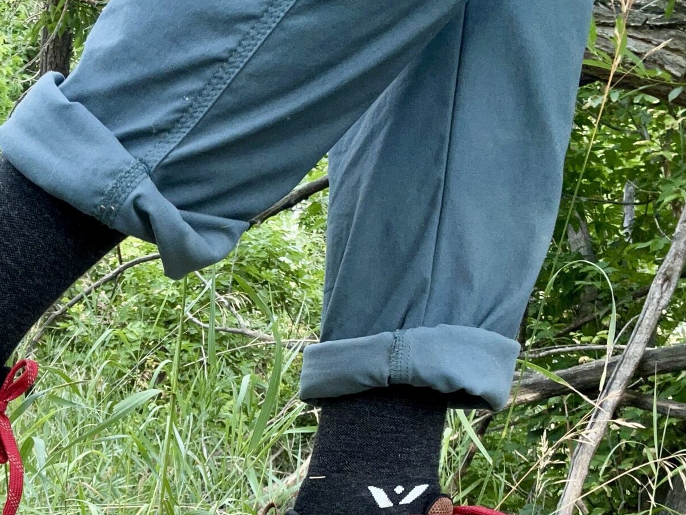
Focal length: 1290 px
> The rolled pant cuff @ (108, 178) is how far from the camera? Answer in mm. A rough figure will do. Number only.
688
